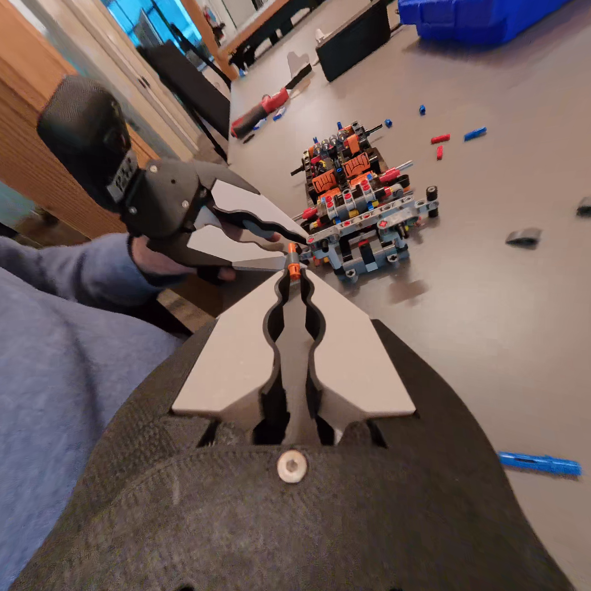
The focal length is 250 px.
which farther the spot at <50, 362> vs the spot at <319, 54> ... the spot at <319, 54>
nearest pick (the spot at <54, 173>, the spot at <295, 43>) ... the spot at <54, 173>
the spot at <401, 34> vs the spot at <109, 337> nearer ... the spot at <109, 337>
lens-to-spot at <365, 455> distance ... 2.0 inches
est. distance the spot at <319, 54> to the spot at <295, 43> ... 28.6 inches
